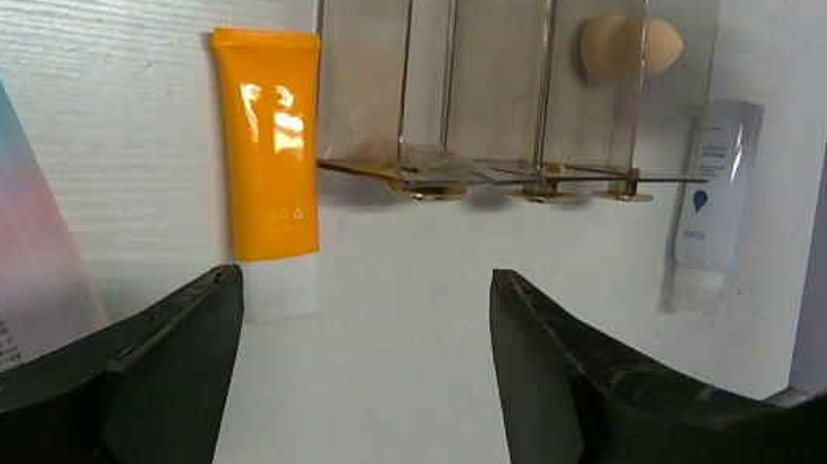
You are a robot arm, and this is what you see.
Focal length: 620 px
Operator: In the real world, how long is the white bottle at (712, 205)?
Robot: about 0.158m
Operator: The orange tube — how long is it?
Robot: about 0.113m
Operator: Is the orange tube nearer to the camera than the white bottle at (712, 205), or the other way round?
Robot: the orange tube
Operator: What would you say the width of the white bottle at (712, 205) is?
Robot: about 0.040m
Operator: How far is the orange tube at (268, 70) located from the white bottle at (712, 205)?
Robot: about 0.368m
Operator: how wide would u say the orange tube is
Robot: about 0.034m
